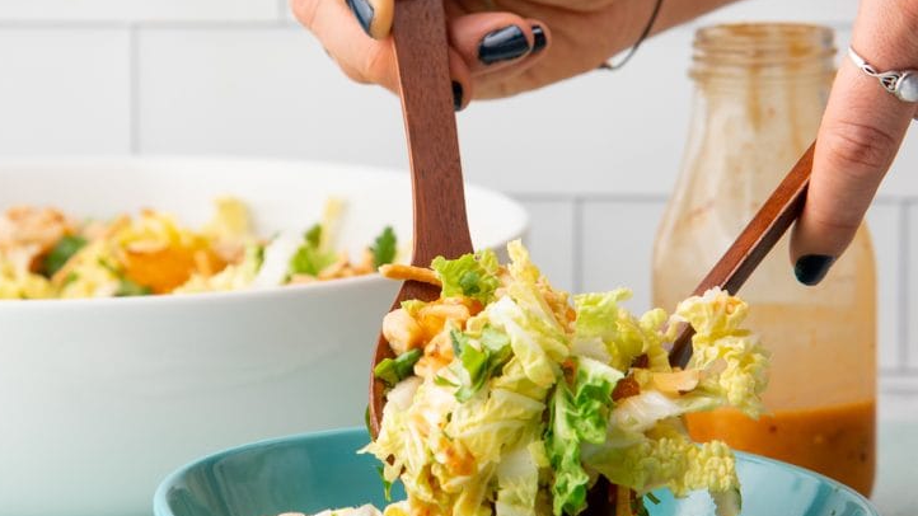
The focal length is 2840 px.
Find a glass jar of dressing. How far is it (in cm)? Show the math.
Position in the image: (781, 312)
Opposite edges: (731, 28), (823, 472)
Size in pixels = √((823 - 731)² + (472 - 28)²) = 453 px
Actual size ≈ 13.1 cm
Distance from the camera = focal length · actual size / size in pixels = 2840 · 13.1 / 453 = 82.1 cm
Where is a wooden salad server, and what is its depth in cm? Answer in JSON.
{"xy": [410, 3], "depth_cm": 78.8}
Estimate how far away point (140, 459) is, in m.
0.773
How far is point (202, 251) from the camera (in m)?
0.916
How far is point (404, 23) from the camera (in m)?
0.783
